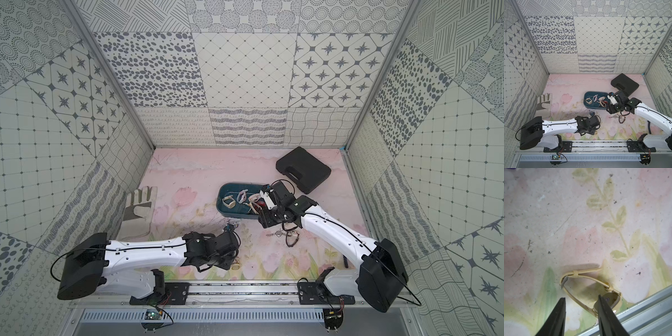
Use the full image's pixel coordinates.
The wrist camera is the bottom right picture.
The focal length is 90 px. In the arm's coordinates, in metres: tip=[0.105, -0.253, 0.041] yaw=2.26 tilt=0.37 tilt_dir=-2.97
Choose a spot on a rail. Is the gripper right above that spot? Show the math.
Rail: pixel (667, 306)
Going straight down, the gripper lands at: (577, 286)
Gap right in the image ≈ 0.155 m
Gap up in the image ≈ -0.050 m
Image right, in the arm's axes = (cos(yaw), sin(yaw)) = (cos(2.26), sin(2.26)) = (-0.636, 0.772)
Image up, in the arm's axes = (-sin(yaw), cos(yaw)) = (-0.772, -0.636)
Move = gap right × image right + gap up × image up = 0.155 × (-0.636, 0.772) + (-0.050) × (-0.772, -0.636) = (-0.060, 0.151) m
Goal = tip + move = (0.105, -0.253) + (-0.060, 0.151) = (0.045, -0.102) m
Distance to move = √((-0.060)² + 0.151²) = 0.162 m
Lined up (within 0.02 m)? 0.162 ≥ 0.02, so no
